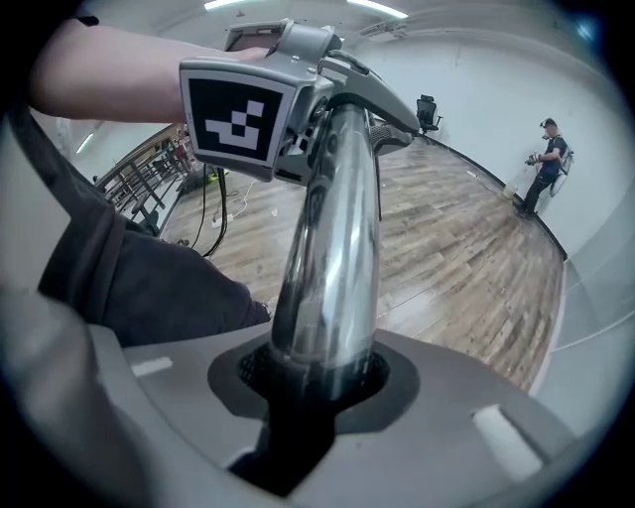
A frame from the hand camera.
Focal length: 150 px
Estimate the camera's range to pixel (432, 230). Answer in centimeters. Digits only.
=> 110.6
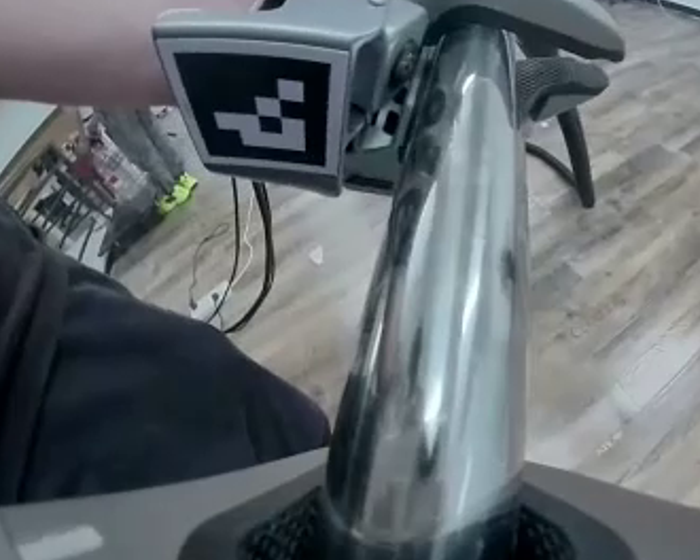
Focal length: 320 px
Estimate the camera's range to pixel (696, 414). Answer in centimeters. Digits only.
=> 47.1
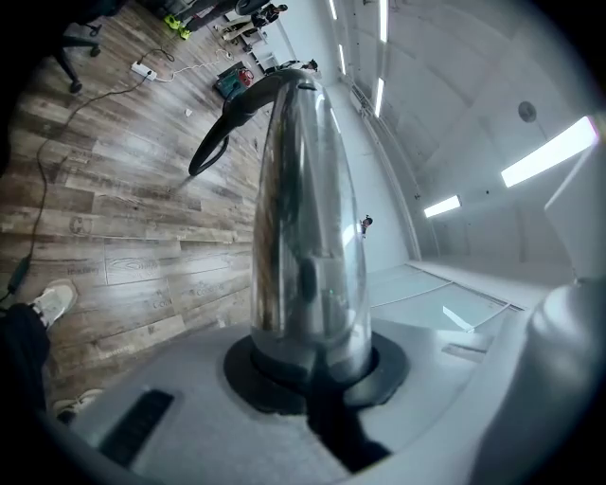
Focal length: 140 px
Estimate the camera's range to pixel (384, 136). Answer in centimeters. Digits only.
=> 370.8
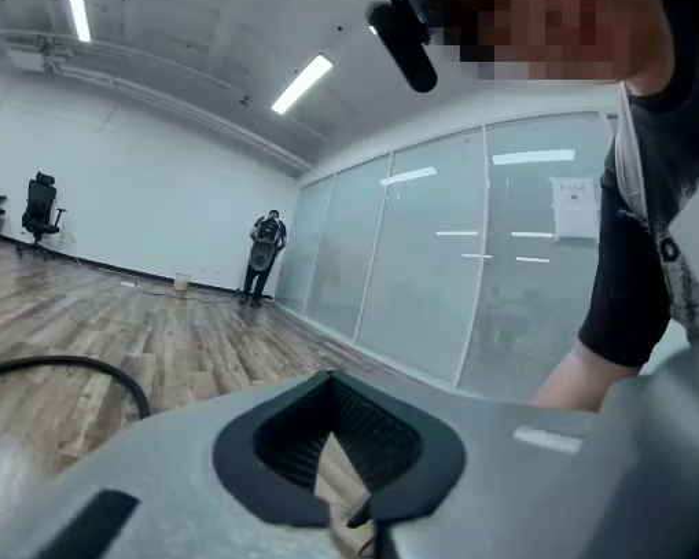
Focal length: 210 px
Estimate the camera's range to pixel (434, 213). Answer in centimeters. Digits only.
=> 187.4
